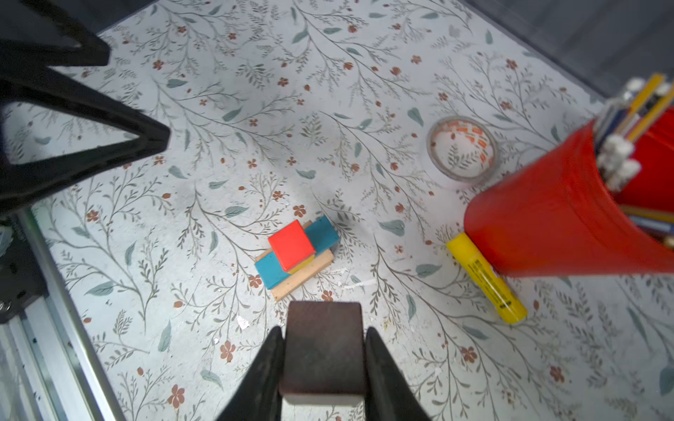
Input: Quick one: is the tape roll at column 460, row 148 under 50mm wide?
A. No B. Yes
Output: A
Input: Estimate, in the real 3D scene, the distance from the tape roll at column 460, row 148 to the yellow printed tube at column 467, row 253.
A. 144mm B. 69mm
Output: A
